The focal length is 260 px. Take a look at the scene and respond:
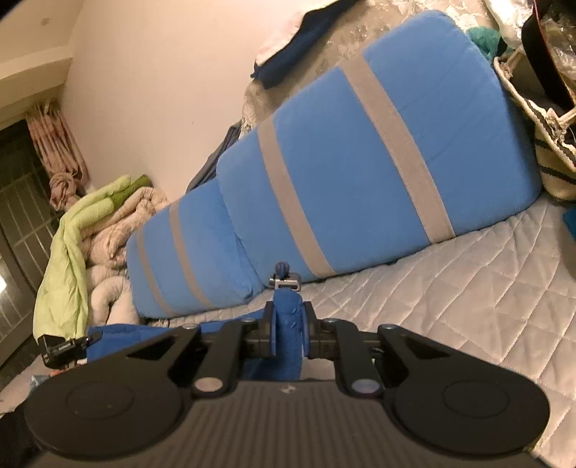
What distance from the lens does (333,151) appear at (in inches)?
15.32

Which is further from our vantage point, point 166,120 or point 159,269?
point 166,120

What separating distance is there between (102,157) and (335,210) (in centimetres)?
149.7

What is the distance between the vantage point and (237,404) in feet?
0.16

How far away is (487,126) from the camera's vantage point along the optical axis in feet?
0.80

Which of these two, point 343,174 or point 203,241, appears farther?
point 203,241

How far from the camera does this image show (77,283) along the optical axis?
0.71 m

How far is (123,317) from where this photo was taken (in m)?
0.80

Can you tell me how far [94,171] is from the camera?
1343mm

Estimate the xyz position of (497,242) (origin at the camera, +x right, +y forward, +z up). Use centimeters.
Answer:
(28.4, 26.4, 0.2)

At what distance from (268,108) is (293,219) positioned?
0.29 metres

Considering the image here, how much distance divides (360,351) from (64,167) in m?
1.99

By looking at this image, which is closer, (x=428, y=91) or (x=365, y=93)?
(x=428, y=91)

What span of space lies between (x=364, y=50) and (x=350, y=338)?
431mm

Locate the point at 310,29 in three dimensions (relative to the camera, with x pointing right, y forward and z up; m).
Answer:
(0.053, 0.385, 0.419)

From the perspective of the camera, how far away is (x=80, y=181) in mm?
1341

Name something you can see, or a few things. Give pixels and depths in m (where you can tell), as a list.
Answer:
- quilted bed (450, 287): 0.260 m
- blue garment (286, 346)
- striped basket (550, 158)
- grey drawstring toggle (286, 282)
- green blanket (83, 230): 0.826 m

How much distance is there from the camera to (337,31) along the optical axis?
0.39 metres
